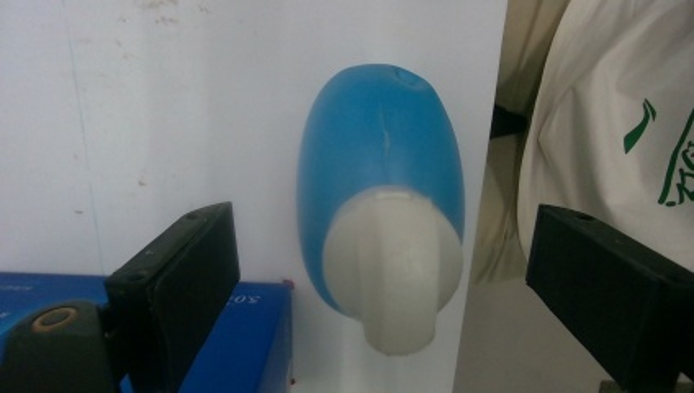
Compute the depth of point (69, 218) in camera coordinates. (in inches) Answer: 10.9 inches
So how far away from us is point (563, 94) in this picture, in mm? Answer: 369 millimetres
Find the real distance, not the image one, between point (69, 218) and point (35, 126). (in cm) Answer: 7.1 centimetres
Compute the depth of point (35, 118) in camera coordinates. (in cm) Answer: 25.8 centimetres
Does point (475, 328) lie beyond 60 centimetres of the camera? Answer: yes
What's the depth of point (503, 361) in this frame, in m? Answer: 1.049 metres
